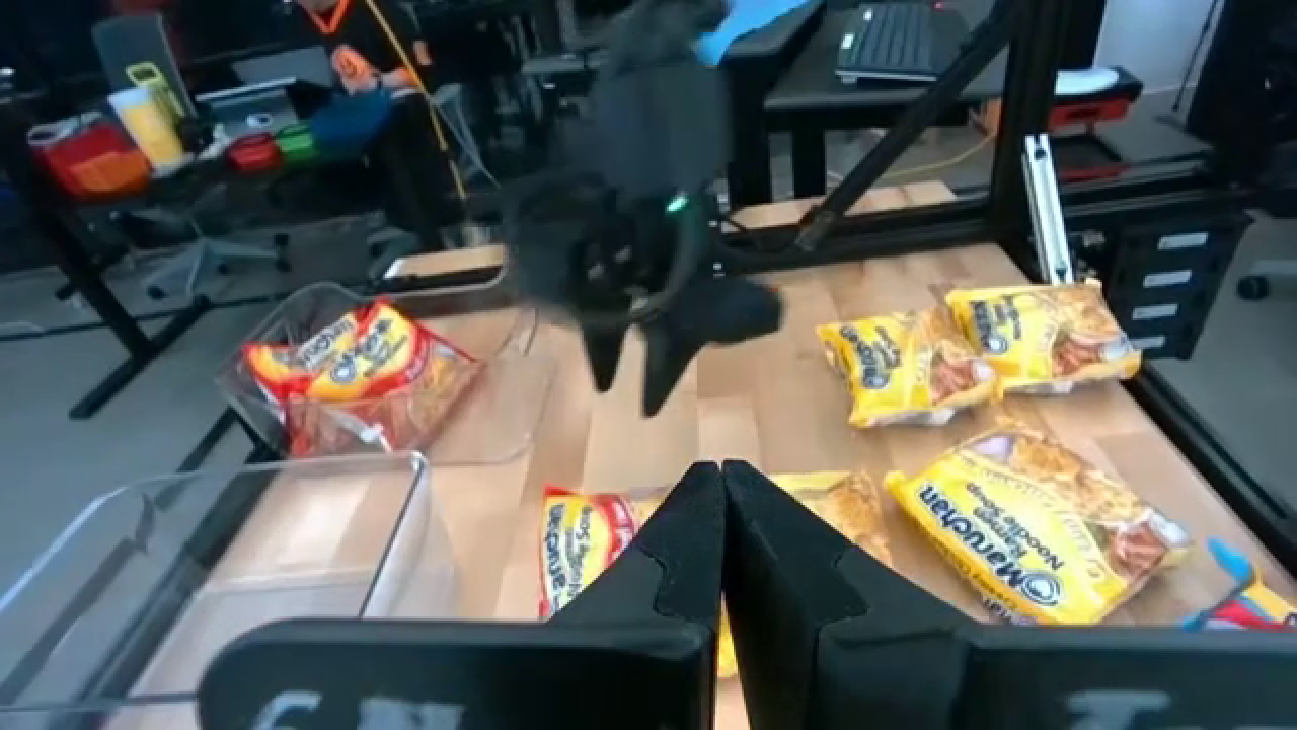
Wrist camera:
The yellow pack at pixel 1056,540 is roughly 124mm across.
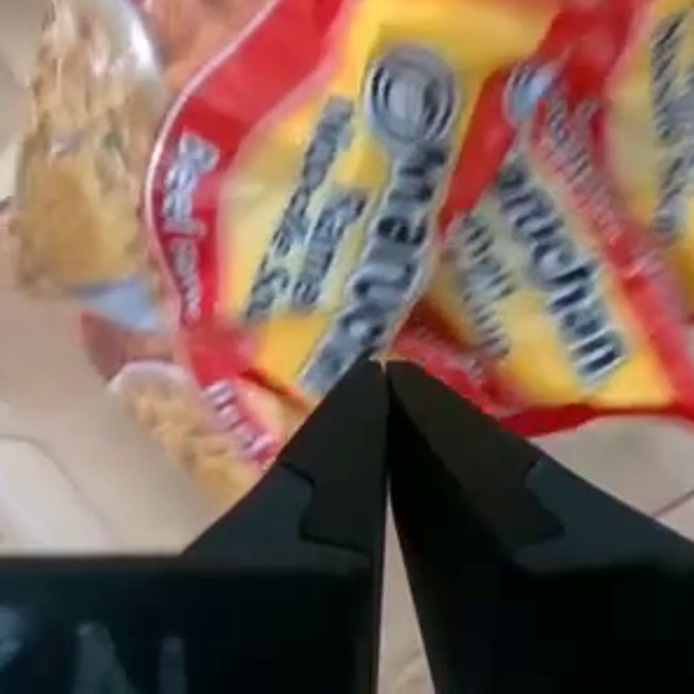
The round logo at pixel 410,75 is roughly 18mm across.
